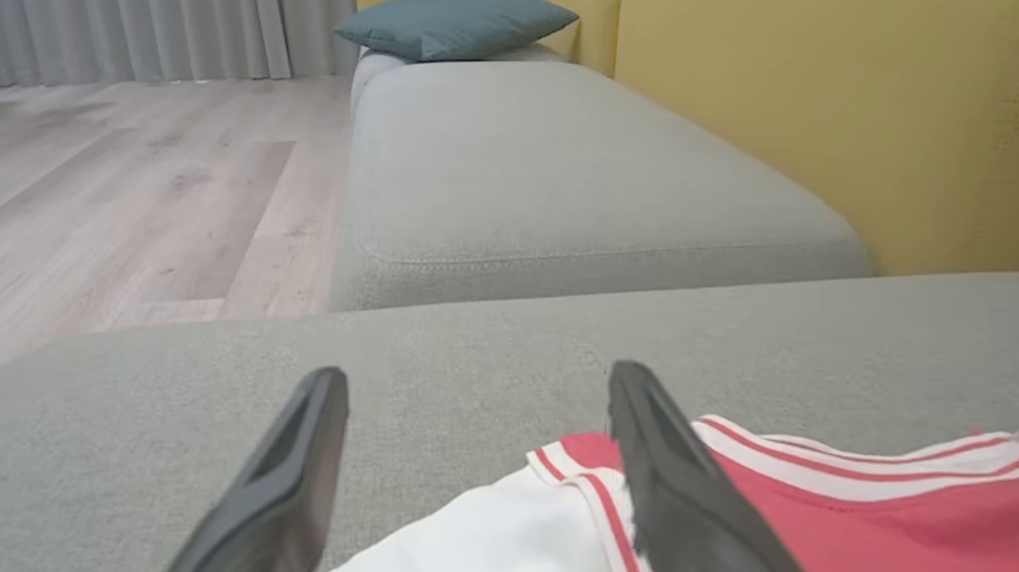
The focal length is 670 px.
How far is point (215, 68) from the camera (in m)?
3.483
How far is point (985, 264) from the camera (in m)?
0.646
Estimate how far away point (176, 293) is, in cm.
131.7
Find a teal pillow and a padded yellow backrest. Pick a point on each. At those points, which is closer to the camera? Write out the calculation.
Teal pillow: pixel (459, 23), depth ≈ 161.3 cm
Padded yellow backrest: pixel (981, 44), depth ≈ 59.3 cm
Comparison: 59.3 < 161.3
Closer to the camera: padded yellow backrest
